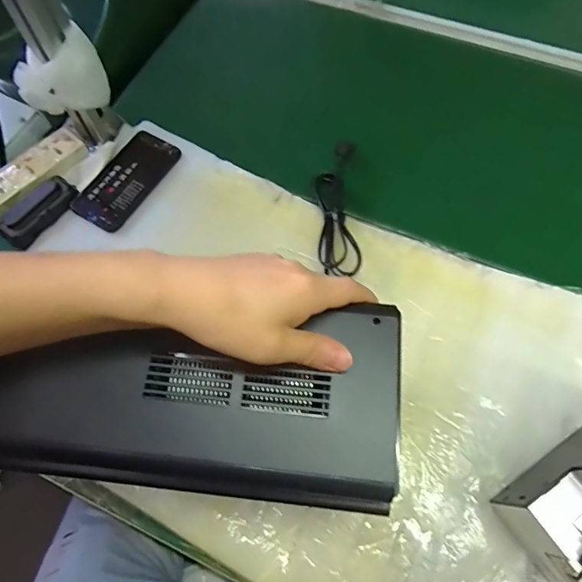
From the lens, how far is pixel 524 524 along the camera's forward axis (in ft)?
1.369

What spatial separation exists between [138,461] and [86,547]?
0.358m

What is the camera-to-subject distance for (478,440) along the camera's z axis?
459 millimetres

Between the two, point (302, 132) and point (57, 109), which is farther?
point (302, 132)

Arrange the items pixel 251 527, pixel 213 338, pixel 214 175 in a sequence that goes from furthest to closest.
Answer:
pixel 214 175
pixel 251 527
pixel 213 338

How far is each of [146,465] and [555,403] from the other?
435 mm

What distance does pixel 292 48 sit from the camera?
0.845m

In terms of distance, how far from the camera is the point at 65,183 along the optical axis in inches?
22.50

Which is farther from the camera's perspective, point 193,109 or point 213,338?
point 193,109

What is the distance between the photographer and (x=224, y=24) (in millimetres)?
758

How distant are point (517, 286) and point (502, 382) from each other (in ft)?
0.393

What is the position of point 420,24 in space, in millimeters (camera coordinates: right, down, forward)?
(220, -455, 746)

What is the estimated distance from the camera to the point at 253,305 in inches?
10.06

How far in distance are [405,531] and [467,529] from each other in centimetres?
6.1

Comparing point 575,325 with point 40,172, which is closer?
point 575,325

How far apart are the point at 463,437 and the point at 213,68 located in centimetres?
72.9

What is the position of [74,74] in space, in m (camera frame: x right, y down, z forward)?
(-0.256, -0.256, 0.505)

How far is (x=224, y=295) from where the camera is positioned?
253 mm

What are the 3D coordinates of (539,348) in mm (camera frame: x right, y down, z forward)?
(283, 66, 498)

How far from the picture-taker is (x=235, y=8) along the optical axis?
749mm

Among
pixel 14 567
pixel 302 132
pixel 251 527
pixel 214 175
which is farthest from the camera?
pixel 14 567

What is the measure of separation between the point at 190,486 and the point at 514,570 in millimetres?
336

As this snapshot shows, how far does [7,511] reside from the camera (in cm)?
115.4
